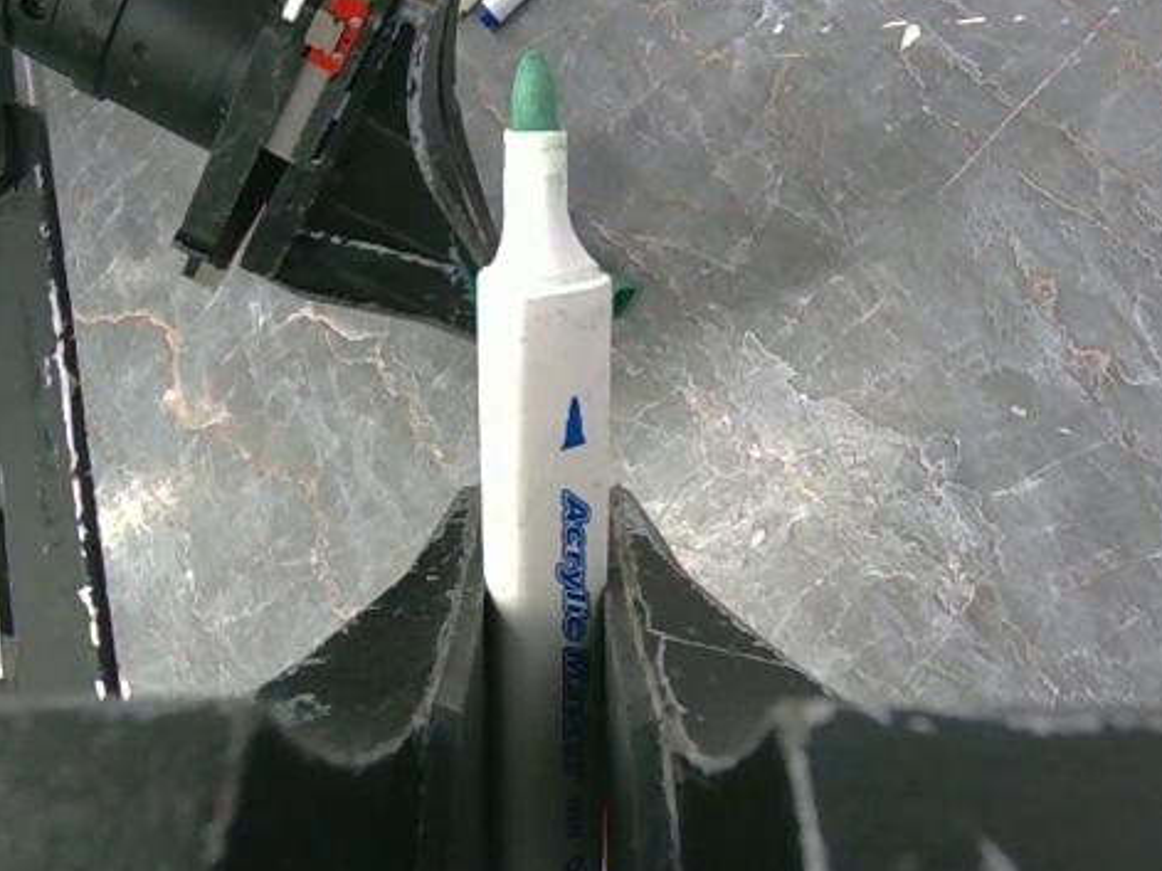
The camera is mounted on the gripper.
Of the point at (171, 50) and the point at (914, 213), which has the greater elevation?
the point at (171, 50)
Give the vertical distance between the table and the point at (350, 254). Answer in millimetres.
60 mm
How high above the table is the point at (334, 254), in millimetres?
63 mm
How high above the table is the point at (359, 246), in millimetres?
61 mm
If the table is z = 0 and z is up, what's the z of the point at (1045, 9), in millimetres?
0 mm
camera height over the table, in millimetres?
281 mm
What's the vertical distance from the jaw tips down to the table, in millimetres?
149 mm
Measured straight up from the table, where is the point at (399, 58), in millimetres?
106 mm
